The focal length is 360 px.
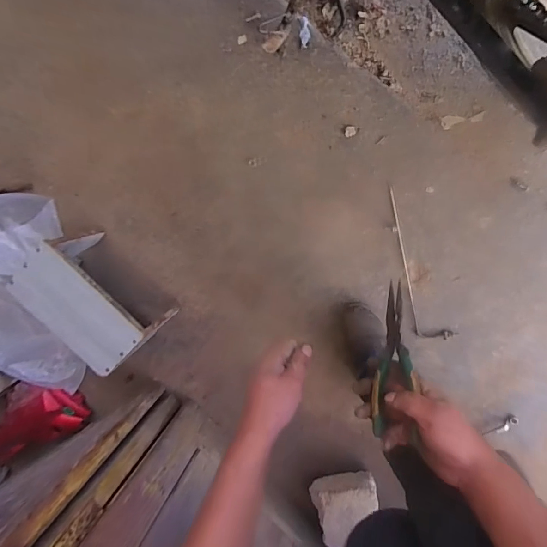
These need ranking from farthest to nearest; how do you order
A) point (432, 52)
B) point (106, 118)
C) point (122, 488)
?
point (106, 118) → point (122, 488) → point (432, 52)

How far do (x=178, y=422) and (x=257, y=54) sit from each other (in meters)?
0.958

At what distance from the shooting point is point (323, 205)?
0.868 meters

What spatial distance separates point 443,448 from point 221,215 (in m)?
0.731

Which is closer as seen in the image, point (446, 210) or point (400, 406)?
point (400, 406)

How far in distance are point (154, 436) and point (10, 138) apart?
0.872 metres

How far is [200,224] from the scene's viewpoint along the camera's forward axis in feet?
3.153

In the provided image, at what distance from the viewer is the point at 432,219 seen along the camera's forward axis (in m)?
0.827

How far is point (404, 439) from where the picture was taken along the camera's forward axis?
1.511 ft

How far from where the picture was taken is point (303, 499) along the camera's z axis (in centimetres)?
108.5

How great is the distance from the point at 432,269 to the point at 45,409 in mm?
1154

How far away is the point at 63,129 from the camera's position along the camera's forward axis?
0.992 m

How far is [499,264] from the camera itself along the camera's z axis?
0.824 meters

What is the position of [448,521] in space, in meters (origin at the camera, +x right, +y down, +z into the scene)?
(0.244, 0.337, 0.502)

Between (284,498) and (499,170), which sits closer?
(499,170)

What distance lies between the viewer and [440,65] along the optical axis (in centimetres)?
75.3

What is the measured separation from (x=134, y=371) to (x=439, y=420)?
0.920 metres

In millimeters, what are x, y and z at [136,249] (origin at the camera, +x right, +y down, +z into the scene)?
(-353, -71, 1002)

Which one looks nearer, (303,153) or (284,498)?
(303,153)

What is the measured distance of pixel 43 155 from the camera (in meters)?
1.007

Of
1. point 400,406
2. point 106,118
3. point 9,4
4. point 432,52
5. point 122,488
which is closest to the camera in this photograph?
point 400,406

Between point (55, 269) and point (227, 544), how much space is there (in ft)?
2.159

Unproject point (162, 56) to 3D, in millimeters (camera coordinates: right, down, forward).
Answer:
(-273, -551, 893)
